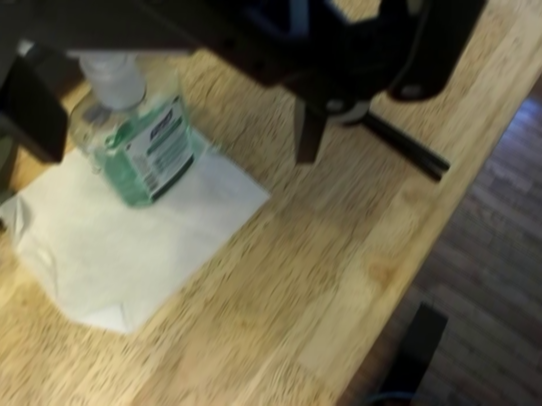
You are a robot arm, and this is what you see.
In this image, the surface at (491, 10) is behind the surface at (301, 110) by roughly 28.4 cm.
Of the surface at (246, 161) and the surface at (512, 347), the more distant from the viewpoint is the surface at (512, 347).
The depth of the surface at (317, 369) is 29.3 cm.
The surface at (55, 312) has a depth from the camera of 29.7 cm.
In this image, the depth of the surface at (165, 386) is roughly 28.4 cm.
